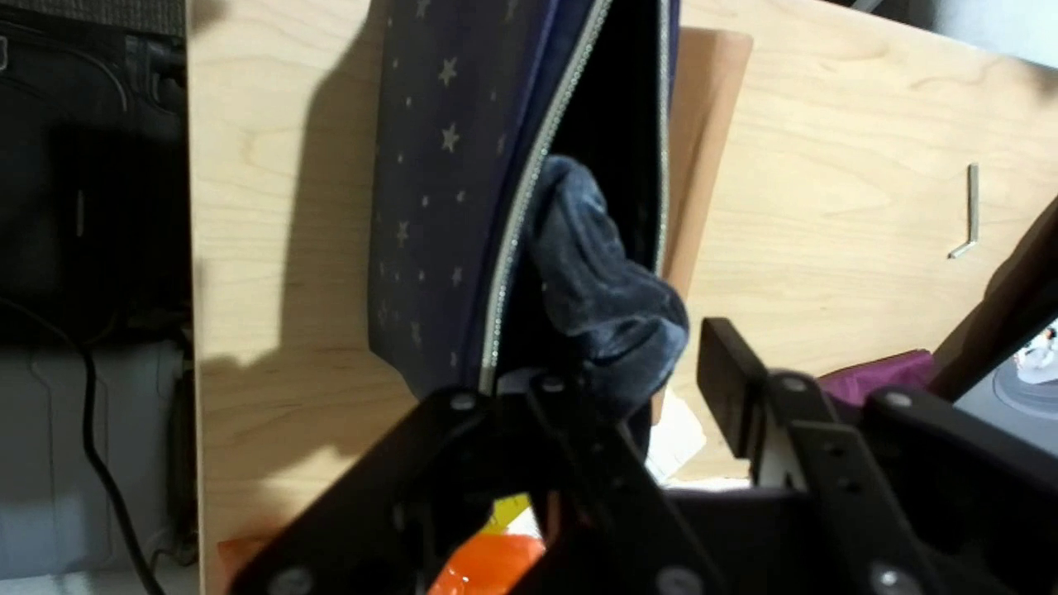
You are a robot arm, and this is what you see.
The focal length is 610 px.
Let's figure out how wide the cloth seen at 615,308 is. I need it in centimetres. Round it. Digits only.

2

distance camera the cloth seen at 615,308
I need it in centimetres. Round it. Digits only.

13

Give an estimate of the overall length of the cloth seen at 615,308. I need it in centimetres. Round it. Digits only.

6

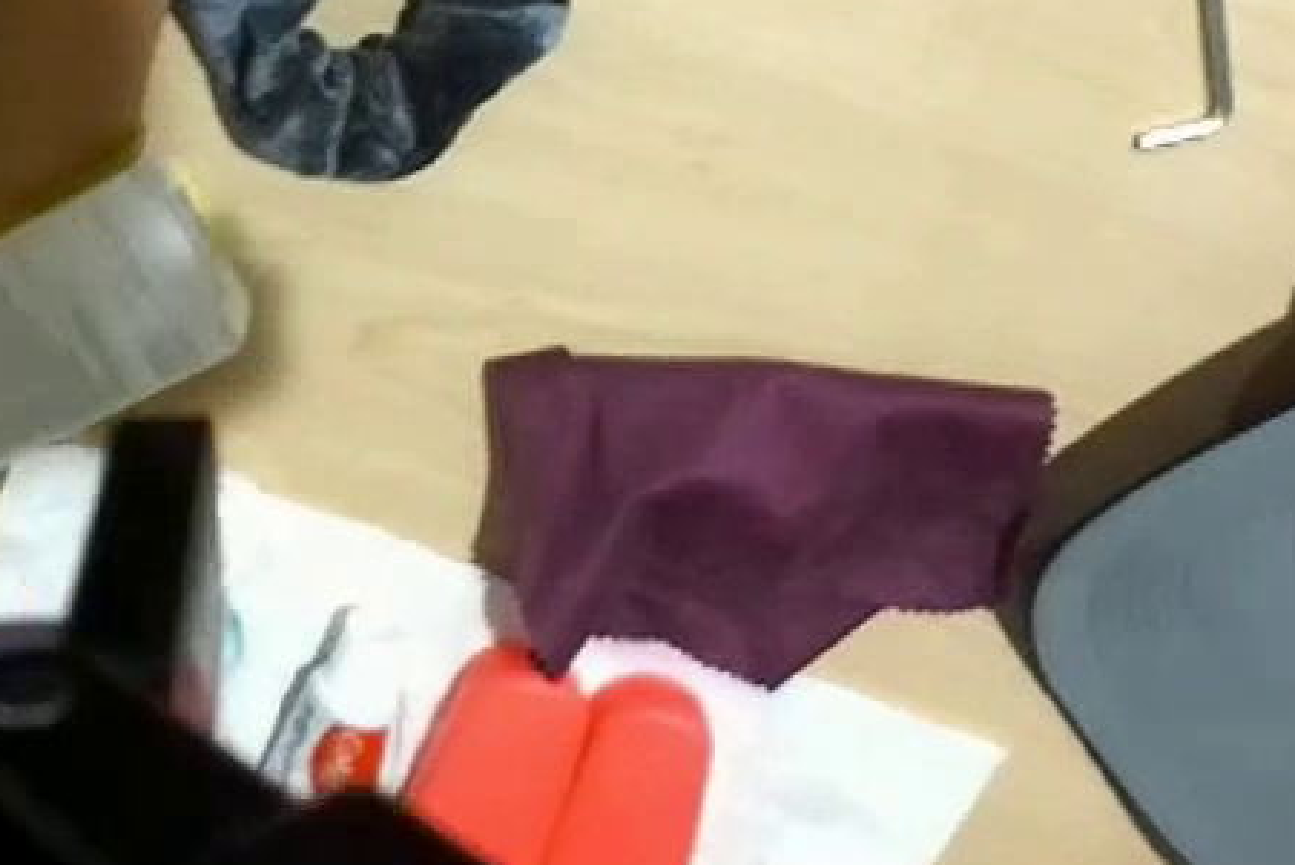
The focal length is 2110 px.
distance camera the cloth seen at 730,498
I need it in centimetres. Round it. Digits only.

51

